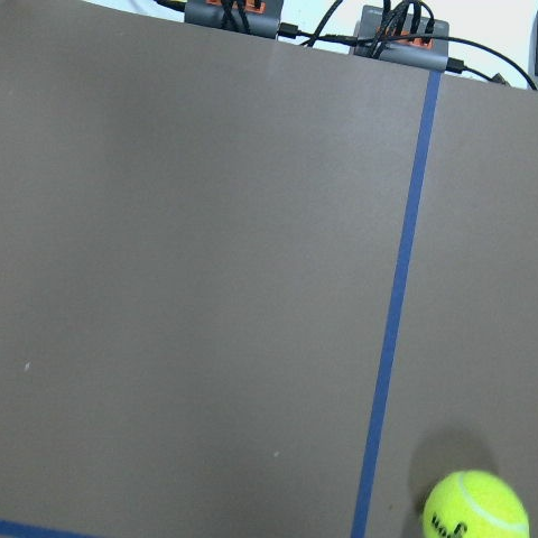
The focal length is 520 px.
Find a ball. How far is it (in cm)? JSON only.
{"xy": [472, 503], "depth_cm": 34.0}
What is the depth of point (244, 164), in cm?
42.4
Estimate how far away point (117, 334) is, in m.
0.40
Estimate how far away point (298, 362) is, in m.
0.41
